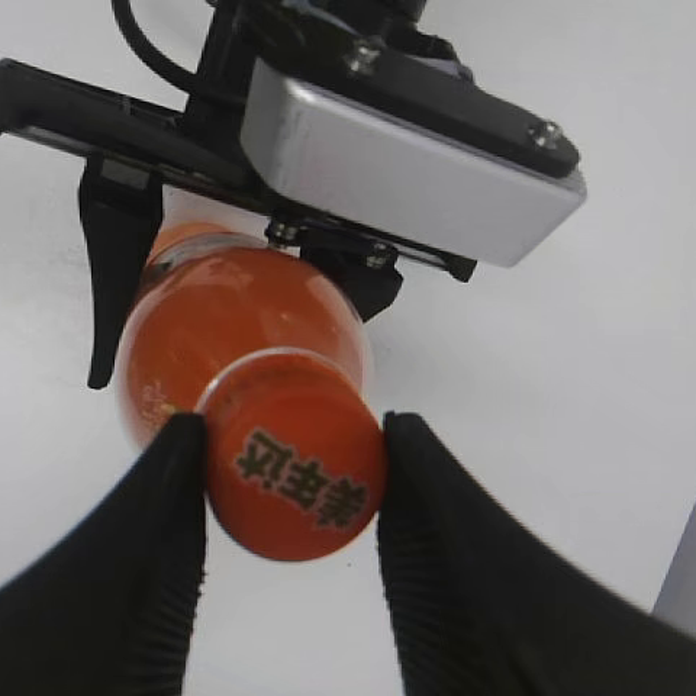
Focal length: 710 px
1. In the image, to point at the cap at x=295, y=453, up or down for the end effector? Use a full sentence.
Seen from the hand camera, aiming at the cap at x=295, y=453 calls for a shift up.
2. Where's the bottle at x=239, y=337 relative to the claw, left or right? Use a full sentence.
To line up with the bottle at x=239, y=337, the gripper must shift left.
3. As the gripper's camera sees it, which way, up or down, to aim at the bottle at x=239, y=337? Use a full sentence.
In this camera frame, the fingers aim at the bottle at x=239, y=337 once they move up.
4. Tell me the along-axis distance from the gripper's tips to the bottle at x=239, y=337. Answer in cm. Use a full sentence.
Along where the gripper points, the separation between its tips and the bottle at x=239, y=337 is 2.6 cm.
